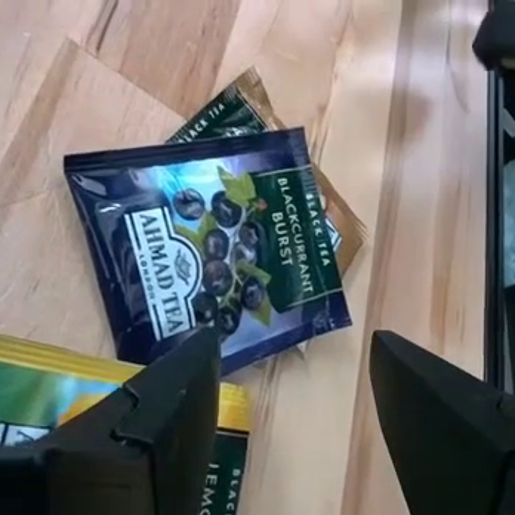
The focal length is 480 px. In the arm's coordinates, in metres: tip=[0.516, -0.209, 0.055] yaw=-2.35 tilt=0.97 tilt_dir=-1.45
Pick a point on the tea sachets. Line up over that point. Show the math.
Tea sachets: pixel (210, 246)
Going straight down, the gripper lands at: (208, 372)
Error right in the image ≈ -0.010 m
Error up in the image ≈ 0.032 m
Image right, in the arm's axes = (cos(yaw), sin(yaw)) = (cos(-2.35), sin(-2.35)) = (-0.703, -0.711)
Image up, in the arm's axes = (-sin(yaw), cos(yaw)) = (0.711, -0.703)
Move = error right * image right + error up * image up = -0.010 * (-0.703, -0.711) + 0.032 * (0.711, -0.703) = (0.030, -0.015) m
Target = tip + move = (0.516, -0.209) + (0.030, -0.015) = (0.546, -0.224) m
Distance to move = sqrt(0.030^2 + (-0.015)^2) = 0.034 m
Already lined up (within 0.02 m)? 0.034 >= 0.02, so no
